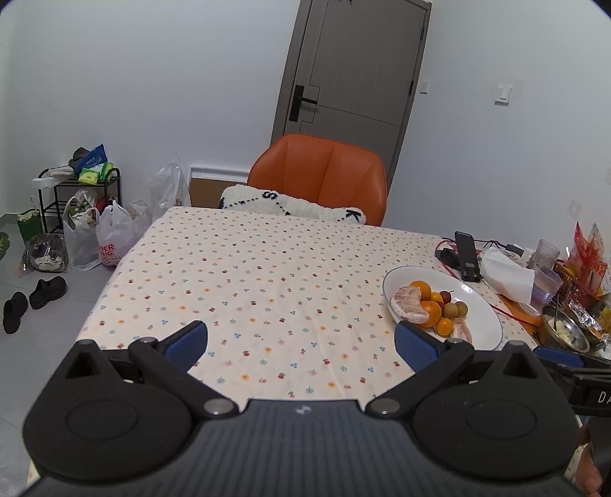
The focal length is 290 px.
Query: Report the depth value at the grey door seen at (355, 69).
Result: Roughly 150 cm.
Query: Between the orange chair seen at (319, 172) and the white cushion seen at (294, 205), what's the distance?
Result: Roughly 17 cm.
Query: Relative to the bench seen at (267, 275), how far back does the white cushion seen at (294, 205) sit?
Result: Roughly 47 cm.
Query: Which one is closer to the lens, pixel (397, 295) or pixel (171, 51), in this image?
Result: Pixel (397, 295).
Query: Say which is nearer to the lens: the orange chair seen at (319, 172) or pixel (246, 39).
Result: The orange chair seen at (319, 172).
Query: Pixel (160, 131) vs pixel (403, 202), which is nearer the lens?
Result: Pixel (160, 131).
